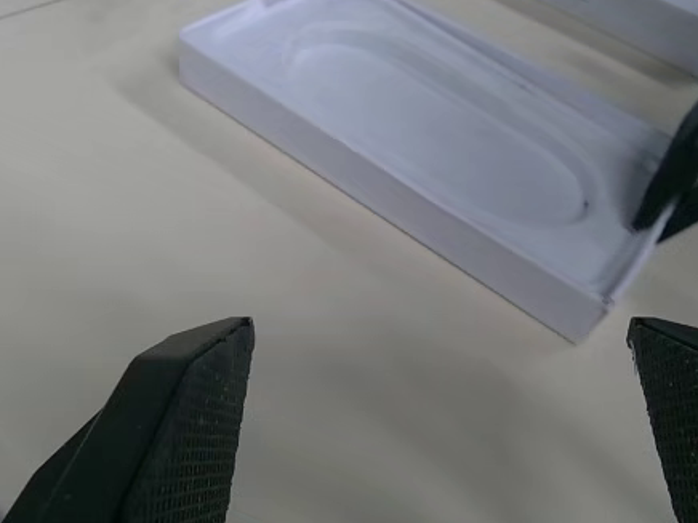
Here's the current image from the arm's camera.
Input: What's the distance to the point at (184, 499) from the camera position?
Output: about 71 mm
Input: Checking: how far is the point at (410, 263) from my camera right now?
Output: about 197 mm
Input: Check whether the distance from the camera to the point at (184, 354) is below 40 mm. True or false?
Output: false
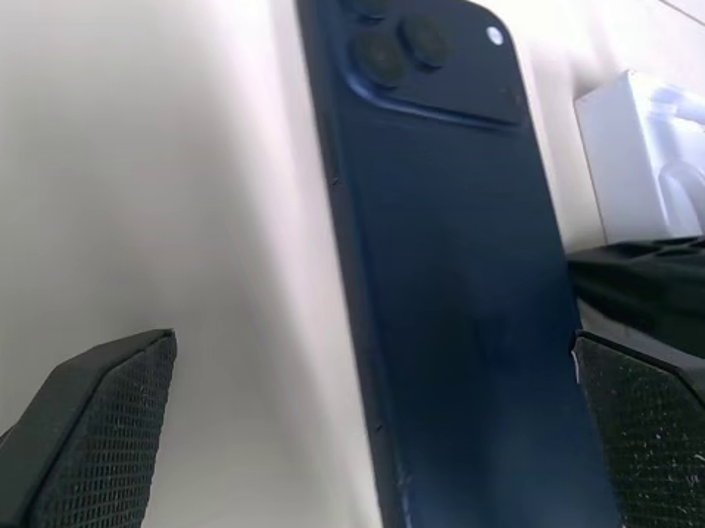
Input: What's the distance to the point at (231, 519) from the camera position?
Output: about 95 mm
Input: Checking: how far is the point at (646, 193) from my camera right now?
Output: about 192 mm
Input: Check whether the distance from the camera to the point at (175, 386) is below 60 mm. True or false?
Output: false
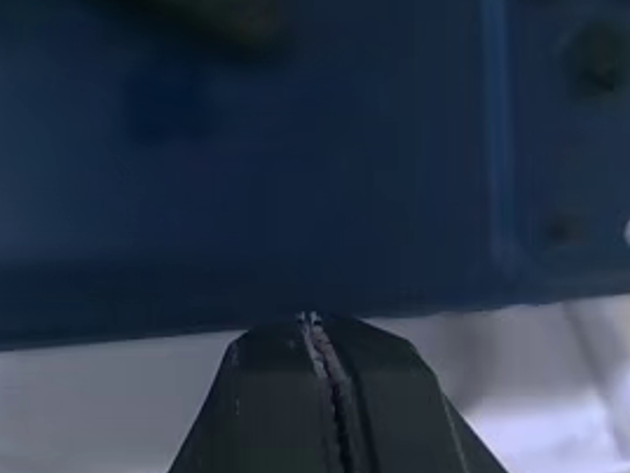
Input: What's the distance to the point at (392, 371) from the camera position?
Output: about 77 mm
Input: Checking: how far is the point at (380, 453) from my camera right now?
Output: about 68 mm
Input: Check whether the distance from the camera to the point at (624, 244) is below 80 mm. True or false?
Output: false
